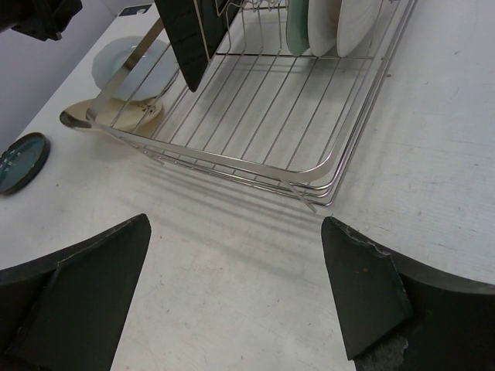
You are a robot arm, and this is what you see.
Distance of the white plate seen at column 358, row 13 from the lens? Say it as you would aloud.
Thirty centimetres.
which way to nudge the arm for the dish rack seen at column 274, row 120, left or right
Right.
Sideways adjustment for the white plate seen at column 358, row 13? Say it as you would aloud.
Right by eleven centimetres.
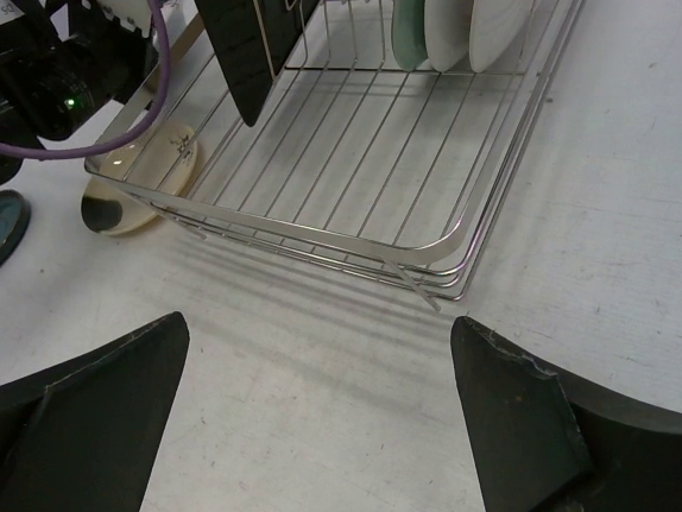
Distance of the dish rack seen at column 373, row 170 from the lens? Say it as you would aloud.
Thirty-nine centimetres.
which way to nudge the arm for the white plate seen at column 501, row 4, left or right
Right.
Sideways adjustment for the dish rack? Say it as you would aloud.
Right by four centimetres.
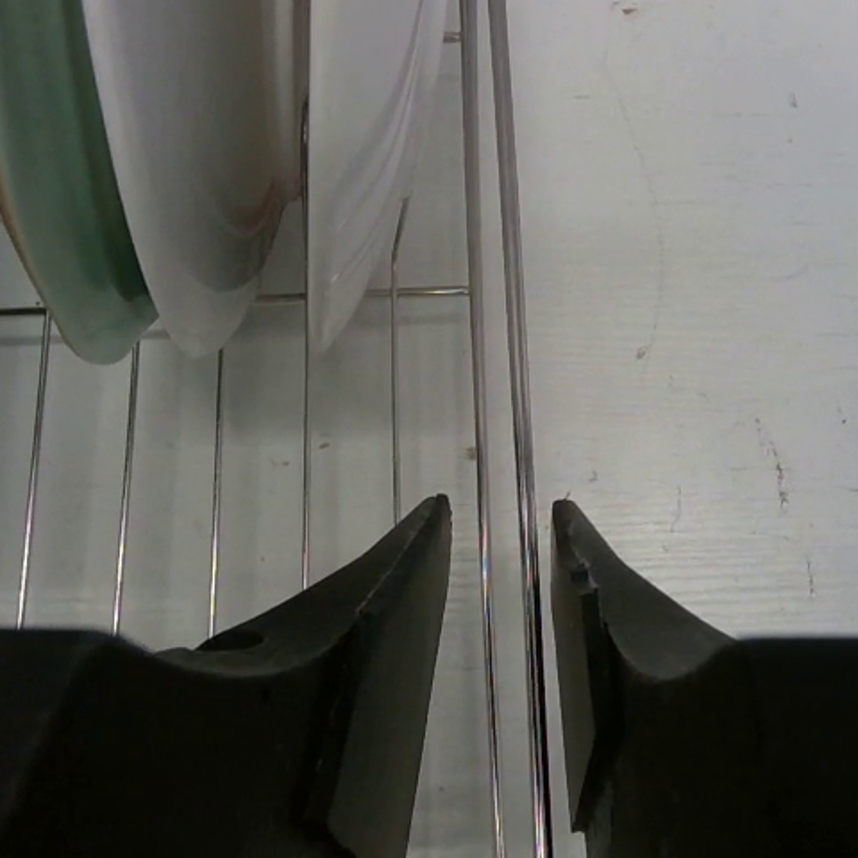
Distance of the pale green plate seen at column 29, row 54 from the lens? Say it as you would aloud.
Eleven centimetres.
which way to nudge the arm for the dish rack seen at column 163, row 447, left or right
Left.
Sideways adjustment for the pale green plate? Say it as you would aloud.
Left by eight centimetres.
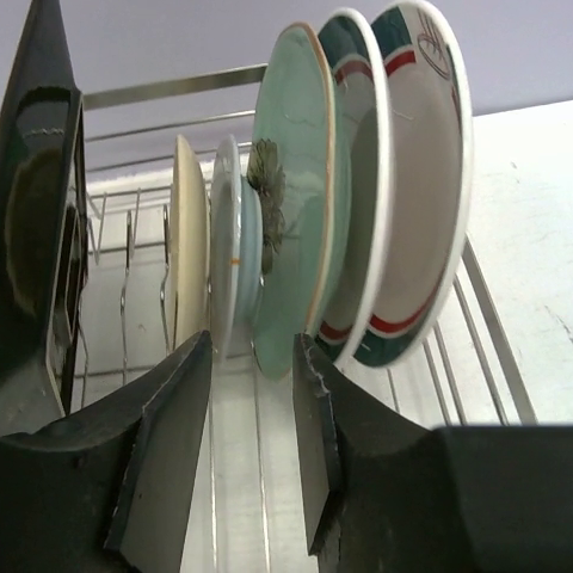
Distance of the cream plate seen at column 416, row 36 from the lens? Say it as you would aloud.
Twenty-three centimetres.
which way to nudge the arm for the cream plate seen at column 416, row 36, left or right
Right.
